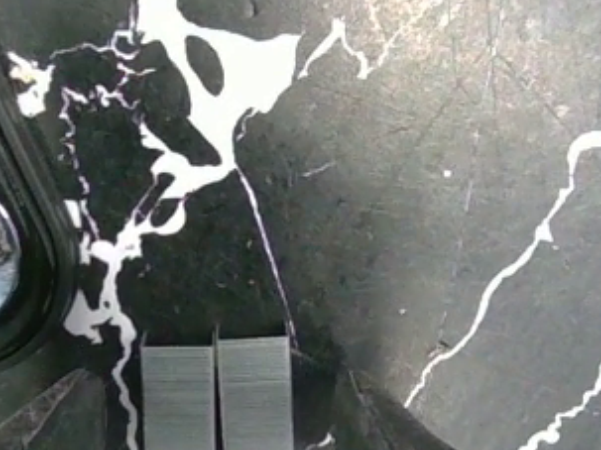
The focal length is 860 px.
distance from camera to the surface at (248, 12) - 14.0 cm.
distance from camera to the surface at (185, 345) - 15.2 cm.
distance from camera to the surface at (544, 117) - 14.8 cm.
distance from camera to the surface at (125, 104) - 14.1 cm.
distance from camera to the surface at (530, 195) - 15.1 cm.
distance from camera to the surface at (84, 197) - 14.5 cm.
